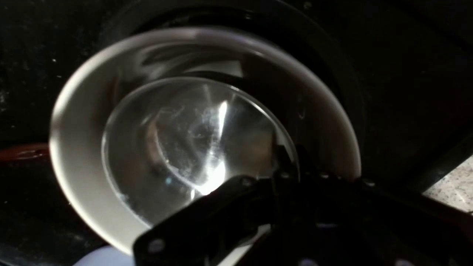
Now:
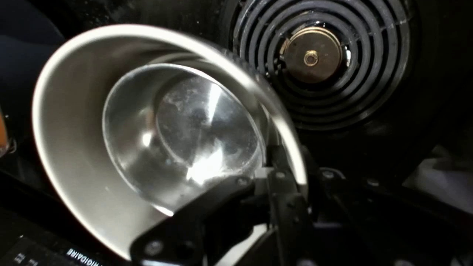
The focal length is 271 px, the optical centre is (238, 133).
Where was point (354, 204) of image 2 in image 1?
on the gripper
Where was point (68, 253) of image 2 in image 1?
out of view
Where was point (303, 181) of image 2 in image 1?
moved
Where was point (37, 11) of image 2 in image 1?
out of view
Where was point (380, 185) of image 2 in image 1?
on the gripper
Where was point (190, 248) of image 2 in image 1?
on the gripper
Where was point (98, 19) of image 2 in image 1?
out of view
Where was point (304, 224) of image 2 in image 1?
on the gripper
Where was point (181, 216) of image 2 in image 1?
on the gripper
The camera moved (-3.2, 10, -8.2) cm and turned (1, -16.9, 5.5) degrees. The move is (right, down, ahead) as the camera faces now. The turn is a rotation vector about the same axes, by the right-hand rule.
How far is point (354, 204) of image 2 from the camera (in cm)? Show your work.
Same point in image 1: it moves with the camera, so can't triangulate
Estimated depth ≈ 9.8 cm
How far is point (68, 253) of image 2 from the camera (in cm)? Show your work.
Same point in image 1: out of view, so can't triangulate
Estimated depth ≈ 43.9 cm
